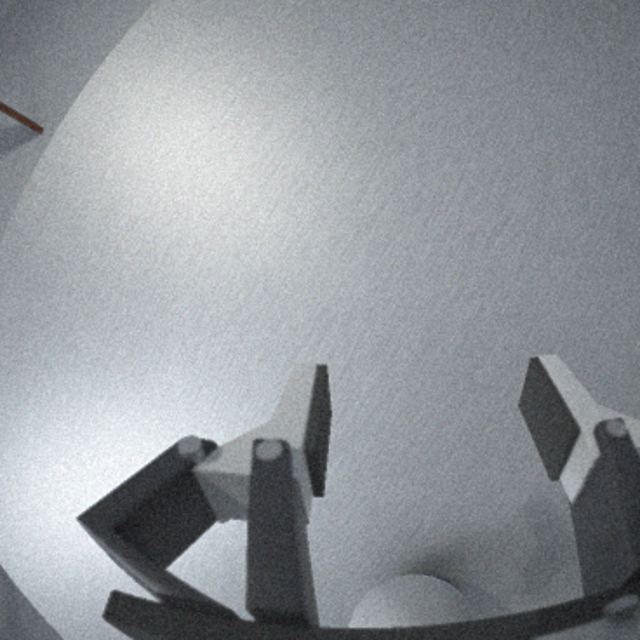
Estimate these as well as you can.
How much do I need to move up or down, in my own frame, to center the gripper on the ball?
I'd say 13.0 centimeters down.

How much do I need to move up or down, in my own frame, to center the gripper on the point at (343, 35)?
I'd say 12.6 centimeters up.

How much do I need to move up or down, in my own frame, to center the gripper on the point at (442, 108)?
I'd say 7.0 centimeters up.

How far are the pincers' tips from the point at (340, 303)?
About 12.4 centimeters straight-line.

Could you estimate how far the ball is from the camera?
Looks like 14.5 centimeters.

